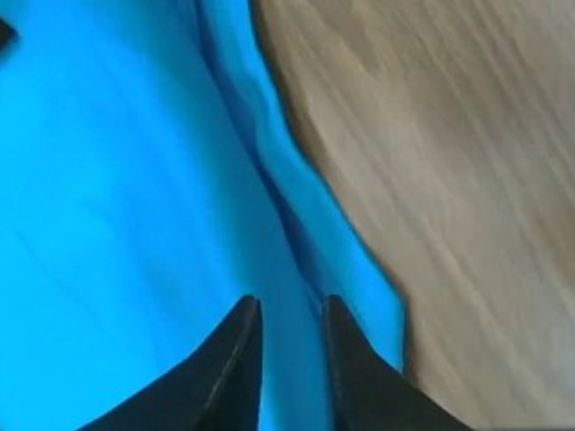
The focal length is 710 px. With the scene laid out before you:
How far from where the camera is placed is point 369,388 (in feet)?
0.310

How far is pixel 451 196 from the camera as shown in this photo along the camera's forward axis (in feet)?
0.672

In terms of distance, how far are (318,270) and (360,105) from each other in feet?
0.179

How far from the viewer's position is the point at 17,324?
11.28 inches

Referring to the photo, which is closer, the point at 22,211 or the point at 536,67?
the point at 536,67

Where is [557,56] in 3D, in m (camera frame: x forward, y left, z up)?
(0.180, -0.070, 0.041)

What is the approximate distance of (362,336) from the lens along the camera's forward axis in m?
0.120

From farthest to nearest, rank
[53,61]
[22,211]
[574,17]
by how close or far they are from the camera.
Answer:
[22,211] > [53,61] > [574,17]

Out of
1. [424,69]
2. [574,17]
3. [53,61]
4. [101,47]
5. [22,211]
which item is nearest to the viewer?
[574,17]

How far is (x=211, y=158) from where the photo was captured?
0.718ft

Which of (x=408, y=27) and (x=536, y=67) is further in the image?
(x=408, y=27)

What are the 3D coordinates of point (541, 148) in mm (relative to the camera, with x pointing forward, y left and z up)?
(186, -68, 18)

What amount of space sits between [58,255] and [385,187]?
0.426 feet

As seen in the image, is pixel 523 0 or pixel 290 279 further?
pixel 290 279

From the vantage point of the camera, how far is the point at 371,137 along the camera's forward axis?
0.717ft

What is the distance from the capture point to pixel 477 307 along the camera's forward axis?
0.205 metres

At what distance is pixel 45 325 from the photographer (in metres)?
0.281

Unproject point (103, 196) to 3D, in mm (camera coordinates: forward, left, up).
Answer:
(255, 65, 7)

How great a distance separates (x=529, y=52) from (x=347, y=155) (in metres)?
0.065

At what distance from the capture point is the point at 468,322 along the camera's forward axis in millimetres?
207

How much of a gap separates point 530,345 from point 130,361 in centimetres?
14.4

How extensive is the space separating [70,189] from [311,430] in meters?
0.124

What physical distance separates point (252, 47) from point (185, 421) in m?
0.164
